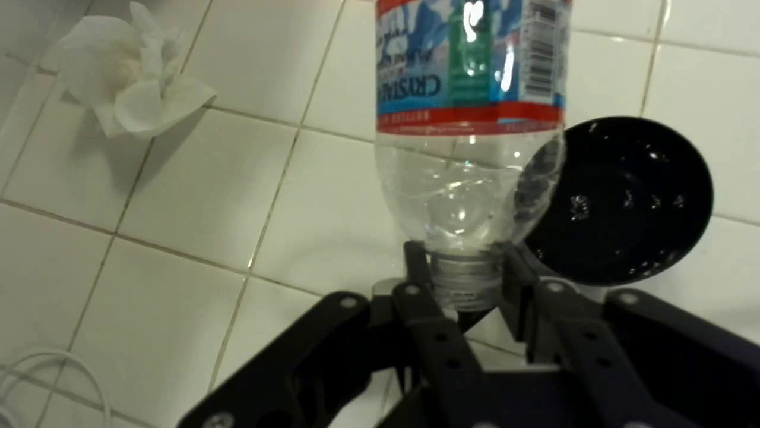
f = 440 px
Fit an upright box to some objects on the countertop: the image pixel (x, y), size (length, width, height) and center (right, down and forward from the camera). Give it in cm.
- crumpled white paper towel: [130, 76]; [9.5, 8.3, 5.2]; [-17.8, -10.3, 32.3] cm

